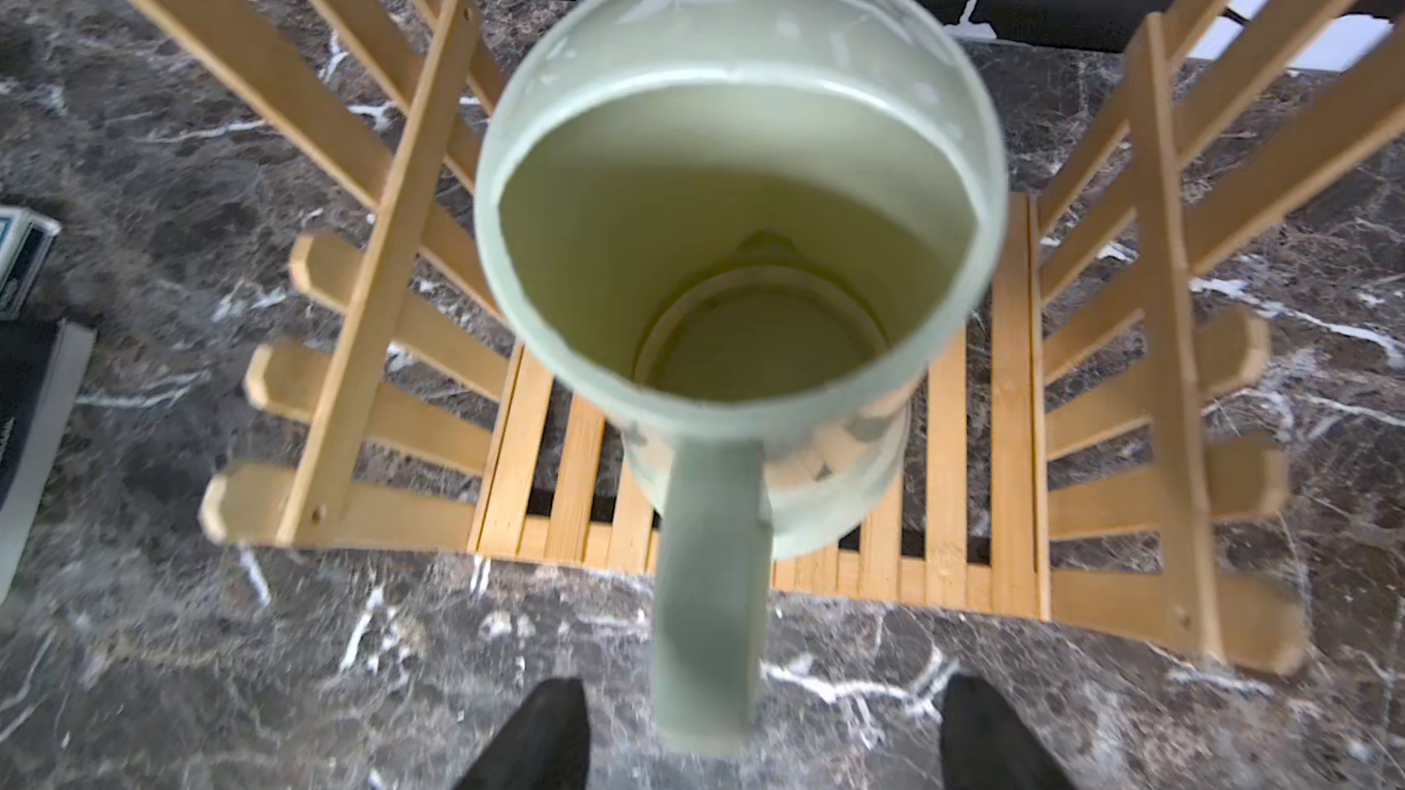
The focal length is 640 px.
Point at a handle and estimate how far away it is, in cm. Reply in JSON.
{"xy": [716, 513], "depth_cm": 12.1}
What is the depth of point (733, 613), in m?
0.116
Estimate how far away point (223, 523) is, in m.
0.182
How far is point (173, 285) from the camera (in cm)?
39.3
